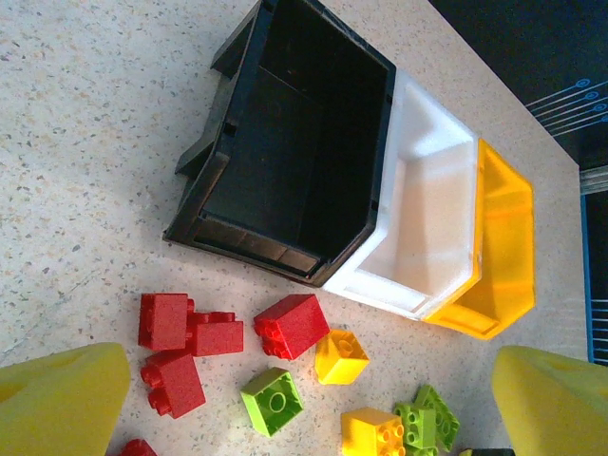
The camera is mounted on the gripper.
1. How far to the side of the end effector does the green lego at (x=271, y=398) lie? Tell me briefly.
25 mm to the left, roughly.
2. How far does the black bin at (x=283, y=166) sit from the gripper fingertips? Answer in a sentence.
The fingertips are 231 mm from the black bin.
3. Along the line the hand is pointing, how far ahead of the fingertips does the red lego at (x=290, y=327) lie? Tell me briefly.
About 128 mm along the axis.
4. What direction, left or right, puts the gripper in line with the yellow-orange lego at (x=372, y=432)? Tell me briefly.
Hmm, right.
